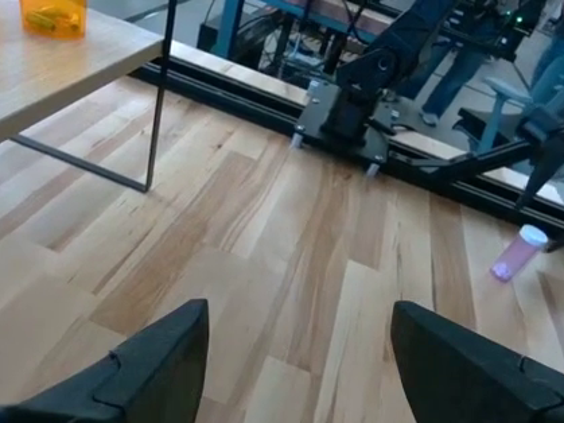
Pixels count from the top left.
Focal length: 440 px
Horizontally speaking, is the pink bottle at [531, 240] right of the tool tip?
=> Yes
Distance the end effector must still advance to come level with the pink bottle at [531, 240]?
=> 0.321 metres
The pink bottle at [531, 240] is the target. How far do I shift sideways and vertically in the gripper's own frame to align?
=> Right: 0.254 metres and down: 0.089 metres
